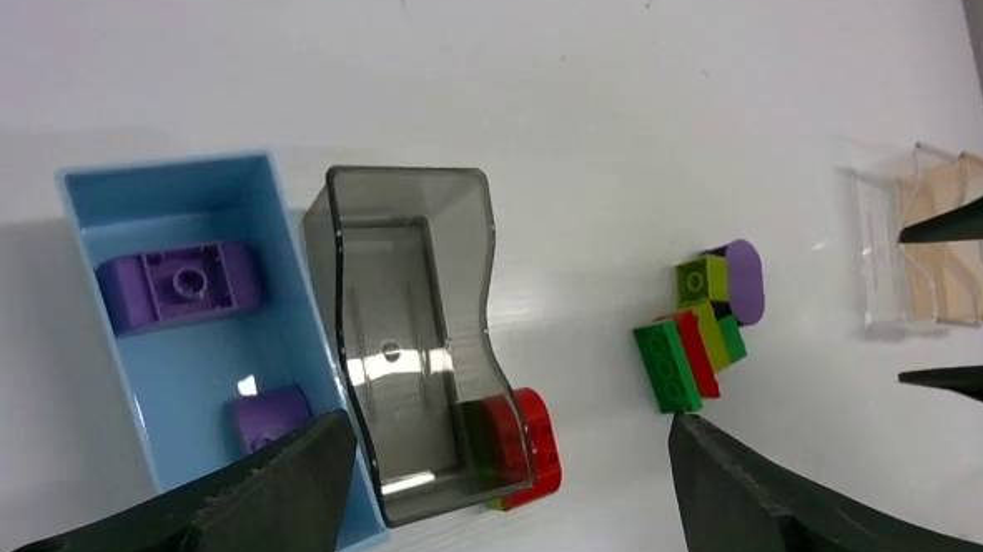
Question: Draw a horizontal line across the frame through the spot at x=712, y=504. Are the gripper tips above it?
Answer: yes

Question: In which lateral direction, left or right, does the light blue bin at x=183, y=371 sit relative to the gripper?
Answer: left

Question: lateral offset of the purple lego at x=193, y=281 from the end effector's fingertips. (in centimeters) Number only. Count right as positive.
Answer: -14.7

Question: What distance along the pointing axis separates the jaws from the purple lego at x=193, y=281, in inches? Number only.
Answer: 5.1

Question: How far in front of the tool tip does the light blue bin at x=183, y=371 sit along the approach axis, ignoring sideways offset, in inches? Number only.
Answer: 4.0

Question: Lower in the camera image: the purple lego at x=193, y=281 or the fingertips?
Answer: the fingertips

